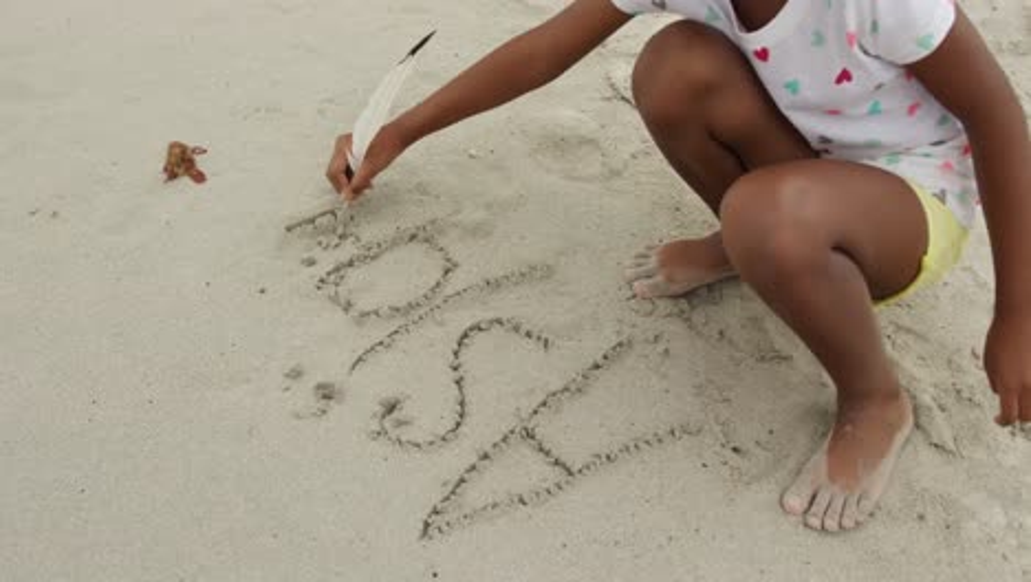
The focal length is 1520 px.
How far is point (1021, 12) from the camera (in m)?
2.275
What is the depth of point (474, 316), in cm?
175.2
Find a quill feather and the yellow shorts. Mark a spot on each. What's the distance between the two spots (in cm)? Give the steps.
Quill feather: at (382, 106), depth ≈ 182.6 cm
Yellow shorts: at (937, 243), depth ≈ 152.3 cm
Gap in the image plane ≈ 60.8 cm
Depth gap = 182.6 - 152.3 = 30.3 cm
Distance = sqrt(gap in the image plane^2 + depth gap^2) = sqrt(60.8^2 + 30.3^2) = 67.9 cm
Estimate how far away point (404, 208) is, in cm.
190.5
